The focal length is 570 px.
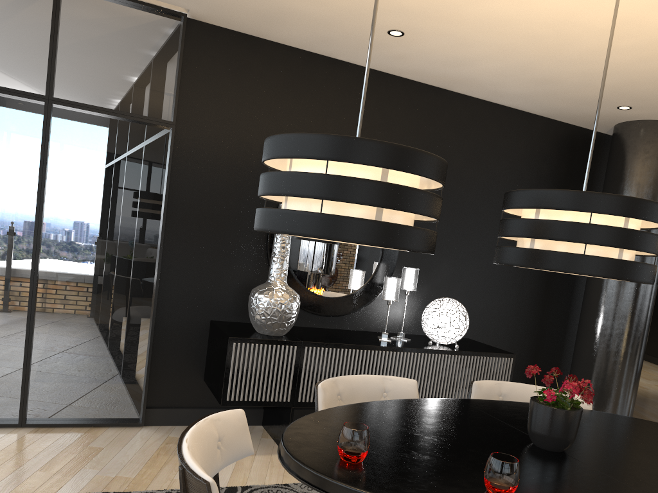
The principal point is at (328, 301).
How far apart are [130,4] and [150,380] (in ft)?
7.96

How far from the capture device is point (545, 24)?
3071mm

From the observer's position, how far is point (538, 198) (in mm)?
1855

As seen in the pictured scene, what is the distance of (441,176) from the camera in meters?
1.54

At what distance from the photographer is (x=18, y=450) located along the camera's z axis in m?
3.26

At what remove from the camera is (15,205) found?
135 inches

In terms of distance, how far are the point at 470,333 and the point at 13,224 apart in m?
3.53

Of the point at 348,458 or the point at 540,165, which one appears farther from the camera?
the point at 540,165

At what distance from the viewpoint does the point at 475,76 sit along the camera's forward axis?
13.3ft

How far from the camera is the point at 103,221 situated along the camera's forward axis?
364 cm

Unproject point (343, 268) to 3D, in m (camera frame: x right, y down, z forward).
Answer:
(0.11, -0.25, 4.32)

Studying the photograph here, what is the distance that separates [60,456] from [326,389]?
1.78 meters

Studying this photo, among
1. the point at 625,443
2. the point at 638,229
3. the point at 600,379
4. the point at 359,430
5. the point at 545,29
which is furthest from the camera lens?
the point at 600,379

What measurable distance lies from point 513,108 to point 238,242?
8.49 ft

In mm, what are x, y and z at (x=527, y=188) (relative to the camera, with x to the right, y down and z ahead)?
(1720, -973, 4906)

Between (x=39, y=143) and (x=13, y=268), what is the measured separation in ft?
2.56

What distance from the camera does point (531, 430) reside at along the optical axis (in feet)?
6.86

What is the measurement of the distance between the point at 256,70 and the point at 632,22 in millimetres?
2278

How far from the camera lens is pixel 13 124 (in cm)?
337

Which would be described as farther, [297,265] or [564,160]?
[564,160]

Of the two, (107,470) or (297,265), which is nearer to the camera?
(107,470)

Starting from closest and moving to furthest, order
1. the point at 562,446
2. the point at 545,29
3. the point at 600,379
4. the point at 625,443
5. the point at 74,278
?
the point at 562,446 → the point at 625,443 → the point at 545,29 → the point at 74,278 → the point at 600,379

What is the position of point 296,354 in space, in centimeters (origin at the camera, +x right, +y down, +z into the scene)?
(-21, 34, 365)
